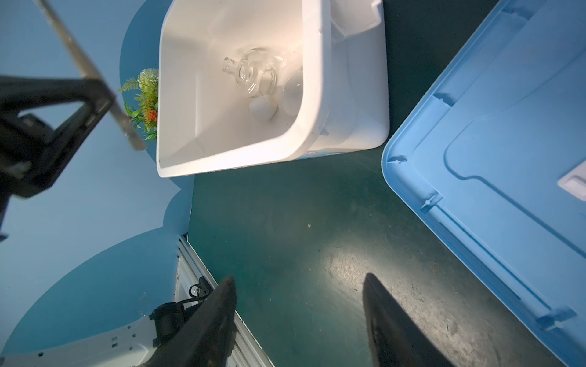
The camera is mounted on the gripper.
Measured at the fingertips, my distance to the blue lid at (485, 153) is 8.0 in.
